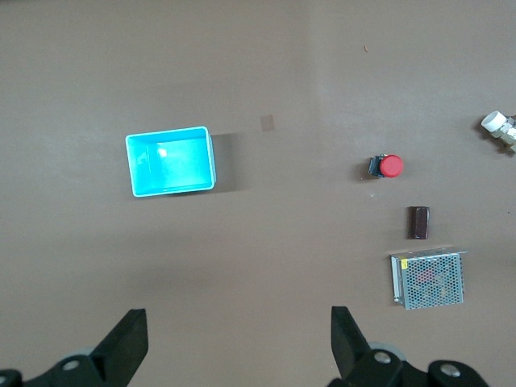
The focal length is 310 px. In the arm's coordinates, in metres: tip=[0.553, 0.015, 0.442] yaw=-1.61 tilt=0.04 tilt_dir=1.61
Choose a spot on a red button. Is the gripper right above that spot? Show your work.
Red button: at (391, 164)
Where the gripper would land: (264, 207)
Gap right in the image ~ 0.218 m
Gap up in the image ~ 0.079 m
Image right, in the arm's axes = (cos(yaw), sin(yaw)) = (cos(-1.61), sin(-1.61)) = (-0.039, -0.999)
Image up, in the arm's axes = (-sin(yaw), cos(yaw)) = (0.999, -0.039)
Move = gap right * image right + gap up * image up = 0.218 * (-0.039, -0.999) + 0.079 * (0.999, -0.039) = (0.070, -0.221) m
New position = tip + move = (0.553, 0.015) + (0.070, -0.221) = (0.623, -0.206) m
Distance to move = sqrt(0.070**2 + (-0.221)**2) = 0.232 m
Lined up (within 0.02 m)? 0.232 >= 0.02, so no
